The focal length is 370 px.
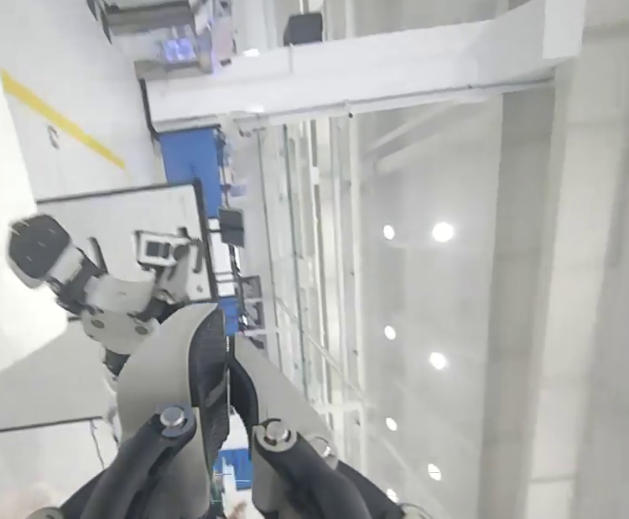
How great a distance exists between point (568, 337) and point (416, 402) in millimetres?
1679

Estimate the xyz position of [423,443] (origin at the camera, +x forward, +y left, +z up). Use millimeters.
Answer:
(4344, -1153, -2107)

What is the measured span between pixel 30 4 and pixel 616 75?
3.746m

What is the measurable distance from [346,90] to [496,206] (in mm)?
1544

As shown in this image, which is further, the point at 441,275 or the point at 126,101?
the point at 441,275

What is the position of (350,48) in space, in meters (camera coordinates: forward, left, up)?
(3.239, -0.188, 1.530)

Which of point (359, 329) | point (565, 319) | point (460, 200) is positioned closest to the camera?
point (565, 319)

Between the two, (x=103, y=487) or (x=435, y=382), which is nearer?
(x=103, y=487)

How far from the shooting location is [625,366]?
299.3 cm

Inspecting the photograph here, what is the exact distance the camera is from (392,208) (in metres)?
4.421

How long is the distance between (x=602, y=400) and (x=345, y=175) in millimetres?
2993

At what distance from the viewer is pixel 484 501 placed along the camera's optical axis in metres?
3.617

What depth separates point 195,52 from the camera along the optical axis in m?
3.052

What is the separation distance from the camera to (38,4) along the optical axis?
5.061 ft

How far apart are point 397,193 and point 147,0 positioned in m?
2.845

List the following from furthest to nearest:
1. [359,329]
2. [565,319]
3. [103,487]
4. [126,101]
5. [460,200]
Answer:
[359,329] → [460,200] → [565,319] → [126,101] → [103,487]

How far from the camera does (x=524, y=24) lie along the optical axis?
338.7cm

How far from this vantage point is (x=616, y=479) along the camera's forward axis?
290.5cm

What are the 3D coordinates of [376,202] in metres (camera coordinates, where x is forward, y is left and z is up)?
(4.592, -0.596, 0.566)

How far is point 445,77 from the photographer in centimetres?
336.2

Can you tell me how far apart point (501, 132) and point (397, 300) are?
1.776m

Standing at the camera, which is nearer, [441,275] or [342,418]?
[441,275]

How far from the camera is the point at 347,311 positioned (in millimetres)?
4875
